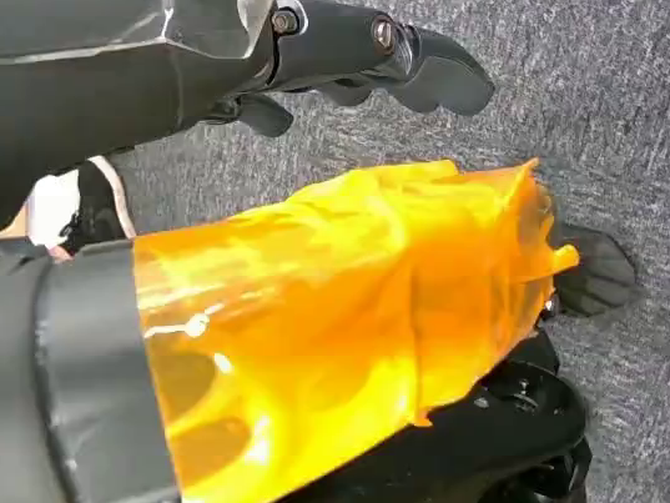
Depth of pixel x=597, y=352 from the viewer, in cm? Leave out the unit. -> 59.3
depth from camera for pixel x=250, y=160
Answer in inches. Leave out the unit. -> 33.4
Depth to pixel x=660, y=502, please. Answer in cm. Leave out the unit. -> 58.6
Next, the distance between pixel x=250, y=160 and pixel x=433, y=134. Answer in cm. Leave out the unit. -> 31.8
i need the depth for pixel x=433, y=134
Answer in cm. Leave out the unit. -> 66.1
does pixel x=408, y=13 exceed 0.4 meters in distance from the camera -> yep
